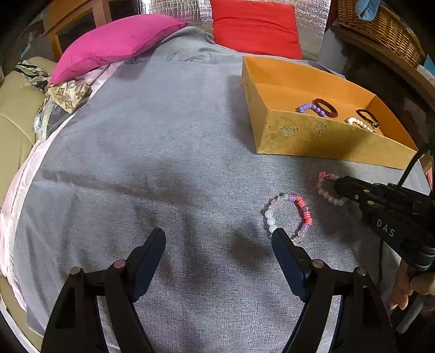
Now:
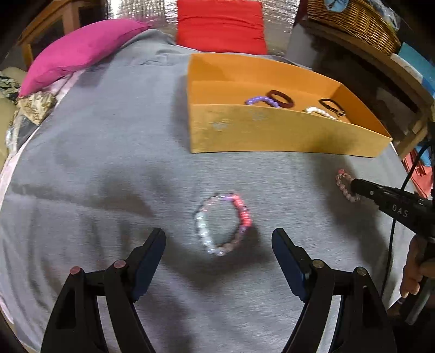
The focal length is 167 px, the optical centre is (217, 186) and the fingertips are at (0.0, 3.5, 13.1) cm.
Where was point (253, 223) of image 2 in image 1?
[313, 223]
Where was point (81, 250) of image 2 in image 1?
[133, 243]
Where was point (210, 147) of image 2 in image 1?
[273, 149]
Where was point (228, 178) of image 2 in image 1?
[290, 180]
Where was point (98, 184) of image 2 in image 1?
[154, 177]
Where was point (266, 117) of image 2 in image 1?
[324, 127]
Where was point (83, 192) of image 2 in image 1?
[136, 183]
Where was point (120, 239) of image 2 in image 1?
[184, 233]
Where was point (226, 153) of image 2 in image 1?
[285, 156]
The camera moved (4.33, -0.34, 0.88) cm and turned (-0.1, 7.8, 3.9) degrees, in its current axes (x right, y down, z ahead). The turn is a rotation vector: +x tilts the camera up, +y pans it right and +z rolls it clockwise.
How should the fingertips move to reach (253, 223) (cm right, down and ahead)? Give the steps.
Same point in image 1: (313, 223)
Lens distortion: too large to triangulate
Estimated depth ≈ 14.6 cm
Right of the camera ≈ 3.3 cm
Down from the camera ≈ 3.4 cm
Offset = (right, down, depth) - fingertips = (3.3, 3.4, 14.6) - (0.0, 3.5, 13.1) = (3.3, -0.1, 1.5) cm
Between the fingers? maybe
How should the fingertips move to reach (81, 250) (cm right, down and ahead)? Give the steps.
Same point in image 1: (133, 243)
Lens distortion: too large to triangulate
Estimated depth ≈ 11.5 cm
Right of the camera ≈ -13.5 cm
Down from the camera ≈ 6.3 cm
Offset = (right, down, depth) - fingertips = (-13.5, 6.3, 11.5) - (0.0, 3.5, 13.1) = (-13.5, 2.8, -1.6) cm
Between the fingers? no
